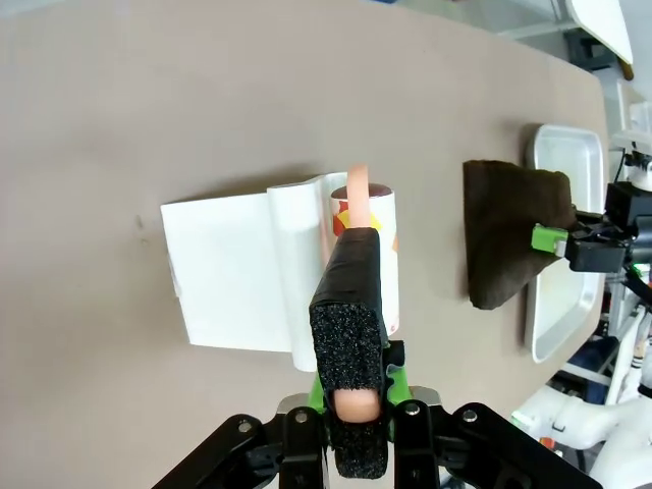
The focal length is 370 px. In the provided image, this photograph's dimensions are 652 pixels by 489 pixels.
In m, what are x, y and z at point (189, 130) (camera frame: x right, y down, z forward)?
(-0.093, -0.081, 0.232)

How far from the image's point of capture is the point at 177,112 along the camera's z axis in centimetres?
22.6

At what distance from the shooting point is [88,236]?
207mm

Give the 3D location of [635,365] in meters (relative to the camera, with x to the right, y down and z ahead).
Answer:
(1.898, 0.708, 1.620)

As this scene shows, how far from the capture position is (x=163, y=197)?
0.23 meters

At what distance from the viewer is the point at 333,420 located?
10.5 centimetres

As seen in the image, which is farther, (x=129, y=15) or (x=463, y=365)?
(x=463, y=365)

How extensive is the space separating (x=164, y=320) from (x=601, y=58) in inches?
146.25

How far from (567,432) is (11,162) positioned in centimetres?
100.1

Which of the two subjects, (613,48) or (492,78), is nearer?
(492,78)

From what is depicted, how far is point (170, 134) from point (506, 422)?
0.24m

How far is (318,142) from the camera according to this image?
28.4 centimetres

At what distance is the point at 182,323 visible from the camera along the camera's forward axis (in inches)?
9.80

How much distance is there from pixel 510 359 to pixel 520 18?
2396 millimetres

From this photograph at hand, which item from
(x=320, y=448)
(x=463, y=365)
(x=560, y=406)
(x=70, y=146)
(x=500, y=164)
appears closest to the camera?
(x=320, y=448)

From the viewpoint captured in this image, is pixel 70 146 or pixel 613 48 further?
pixel 613 48

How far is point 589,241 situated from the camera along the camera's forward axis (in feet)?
0.98

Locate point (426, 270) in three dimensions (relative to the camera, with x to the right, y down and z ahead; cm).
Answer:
(10.2, 2.1, 36.7)

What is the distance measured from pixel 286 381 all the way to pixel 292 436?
22.1 centimetres

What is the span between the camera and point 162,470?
0.25 meters

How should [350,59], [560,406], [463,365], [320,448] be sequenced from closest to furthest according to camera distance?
1. [320,448]
2. [350,59]
3. [463,365]
4. [560,406]

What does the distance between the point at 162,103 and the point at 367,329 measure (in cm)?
20.9

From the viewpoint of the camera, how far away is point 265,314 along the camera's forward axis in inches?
8.75
